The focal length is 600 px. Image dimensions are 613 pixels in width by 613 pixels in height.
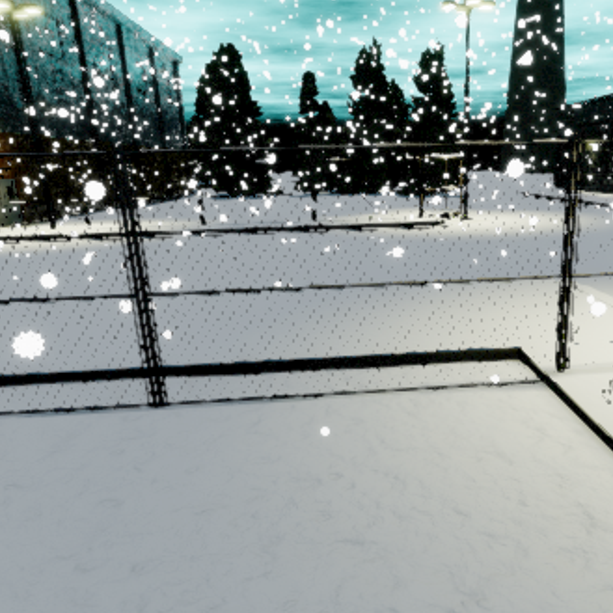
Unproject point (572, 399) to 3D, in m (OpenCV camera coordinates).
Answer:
(3.29, 1.15, 6.86)

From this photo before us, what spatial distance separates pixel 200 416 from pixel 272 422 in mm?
941

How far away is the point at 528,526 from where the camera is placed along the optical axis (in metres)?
4.44

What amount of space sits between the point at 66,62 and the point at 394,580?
50.0 meters

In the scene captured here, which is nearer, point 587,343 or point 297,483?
point 297,483

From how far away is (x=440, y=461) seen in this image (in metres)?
5.66

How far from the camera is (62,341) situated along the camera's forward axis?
10.6m

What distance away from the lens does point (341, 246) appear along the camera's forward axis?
23066 millimetres

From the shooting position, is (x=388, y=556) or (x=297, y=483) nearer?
(x=388, y=556)

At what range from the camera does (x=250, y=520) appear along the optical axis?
4969mm

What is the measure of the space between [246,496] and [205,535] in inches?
24.9

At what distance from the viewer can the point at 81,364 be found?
927 cm

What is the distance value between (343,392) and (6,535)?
389 cm

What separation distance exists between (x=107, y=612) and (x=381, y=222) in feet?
85.4

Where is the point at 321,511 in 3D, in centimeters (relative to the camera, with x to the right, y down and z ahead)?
(15, 177, 500)

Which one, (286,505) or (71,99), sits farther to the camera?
(71,99)

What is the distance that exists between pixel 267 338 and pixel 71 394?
9.86ft

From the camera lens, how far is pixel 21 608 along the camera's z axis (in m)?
4.21

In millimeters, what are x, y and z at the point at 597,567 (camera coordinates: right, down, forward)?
(2096, 1884, 3885)

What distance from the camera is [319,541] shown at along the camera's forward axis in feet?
15.0

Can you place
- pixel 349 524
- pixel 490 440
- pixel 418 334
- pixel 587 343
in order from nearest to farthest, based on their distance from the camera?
pixel 349 524
pixel 490 440
pixel 587 343
pixel 418 334

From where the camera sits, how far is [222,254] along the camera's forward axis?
2253cm

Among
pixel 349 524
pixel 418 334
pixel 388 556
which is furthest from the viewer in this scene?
pixel 418 334
